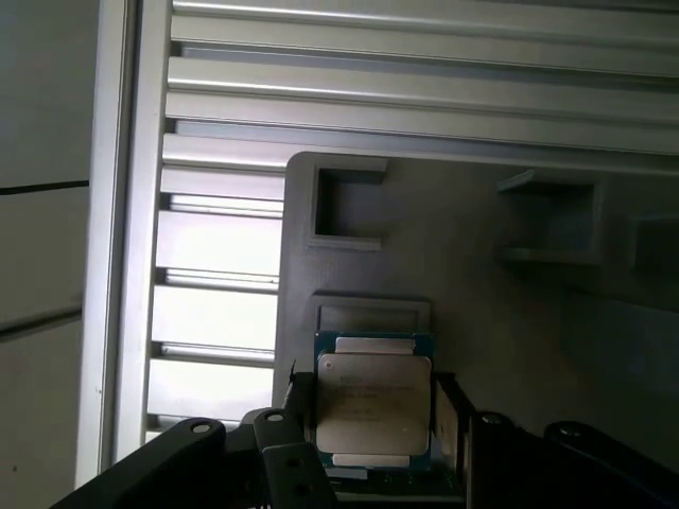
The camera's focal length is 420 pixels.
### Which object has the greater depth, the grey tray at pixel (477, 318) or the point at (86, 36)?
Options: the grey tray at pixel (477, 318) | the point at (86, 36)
the point at (86, 36)

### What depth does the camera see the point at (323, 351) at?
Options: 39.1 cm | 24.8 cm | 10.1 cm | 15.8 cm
15.8 cm

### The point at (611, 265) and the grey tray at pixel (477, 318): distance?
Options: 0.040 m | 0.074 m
0.074 m

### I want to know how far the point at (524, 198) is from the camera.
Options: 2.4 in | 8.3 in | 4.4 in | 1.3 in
8.3 in

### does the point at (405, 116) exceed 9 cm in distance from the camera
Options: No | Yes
Yes

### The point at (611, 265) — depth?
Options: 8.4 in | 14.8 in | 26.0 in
8.4 in

